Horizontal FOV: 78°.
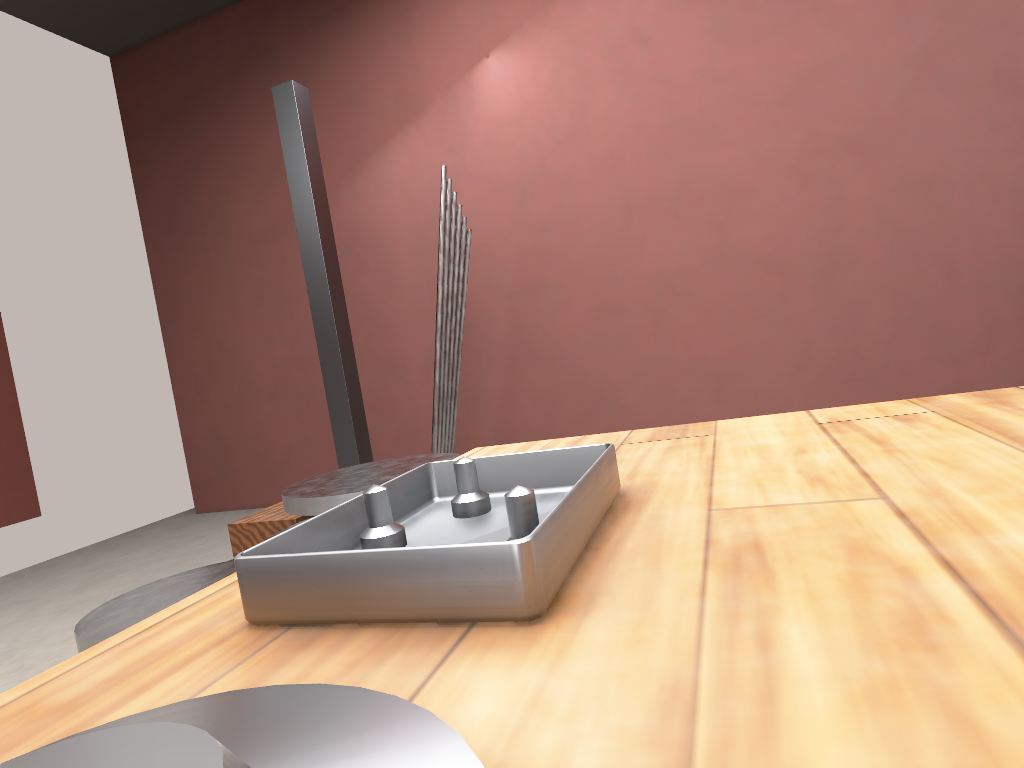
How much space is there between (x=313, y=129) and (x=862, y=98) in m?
3.231

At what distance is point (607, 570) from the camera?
0.391 meters

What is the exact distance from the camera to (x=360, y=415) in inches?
147.98

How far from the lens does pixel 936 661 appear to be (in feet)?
0.791

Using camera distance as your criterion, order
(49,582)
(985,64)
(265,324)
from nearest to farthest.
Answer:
1. (985,64)
2. (49,582)
3. (265,324)

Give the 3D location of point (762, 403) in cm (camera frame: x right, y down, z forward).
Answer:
(160.4, 12.5, 402.4)

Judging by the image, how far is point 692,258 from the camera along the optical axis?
407.3cm

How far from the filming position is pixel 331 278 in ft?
12.045

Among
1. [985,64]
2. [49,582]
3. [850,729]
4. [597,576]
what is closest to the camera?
[850,729]

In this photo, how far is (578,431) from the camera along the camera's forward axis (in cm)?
442.9

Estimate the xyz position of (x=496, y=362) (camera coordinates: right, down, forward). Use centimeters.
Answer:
(-11.3, -15.7, 457.4)

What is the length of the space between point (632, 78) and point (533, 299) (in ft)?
5.137

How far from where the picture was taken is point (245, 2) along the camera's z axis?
494.9 cm

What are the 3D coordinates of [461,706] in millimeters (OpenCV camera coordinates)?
(-21, 135, 264)

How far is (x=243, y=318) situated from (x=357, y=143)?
5.704 feet

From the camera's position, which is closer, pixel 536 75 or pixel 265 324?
pixel 536 75

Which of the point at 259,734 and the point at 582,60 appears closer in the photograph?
the point at 259,734

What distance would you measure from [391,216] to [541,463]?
14.527 ft

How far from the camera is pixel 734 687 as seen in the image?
246mm

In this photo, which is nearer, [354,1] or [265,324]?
[354,1]

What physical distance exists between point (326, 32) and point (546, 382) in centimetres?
313.0

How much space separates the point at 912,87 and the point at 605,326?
222.1 centimetres

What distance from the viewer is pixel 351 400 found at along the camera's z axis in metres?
3.692
